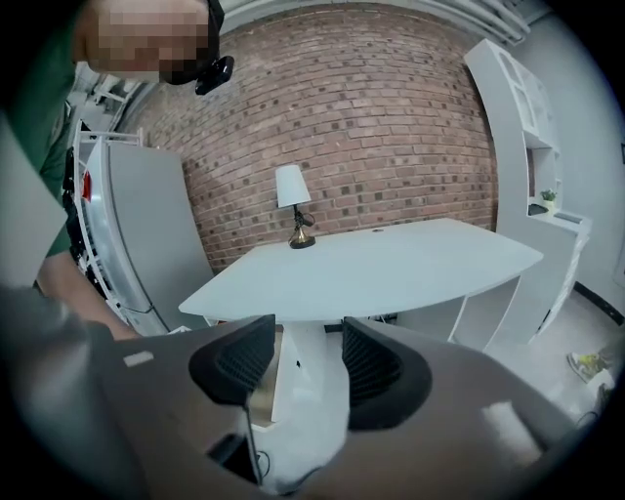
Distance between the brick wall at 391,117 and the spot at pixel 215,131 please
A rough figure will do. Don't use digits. one hundred five centimetres
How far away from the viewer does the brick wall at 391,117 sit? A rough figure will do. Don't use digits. sixty centimetres
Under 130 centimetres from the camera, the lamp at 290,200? yes
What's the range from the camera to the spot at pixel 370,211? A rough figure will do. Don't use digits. seventy-eight centimetres
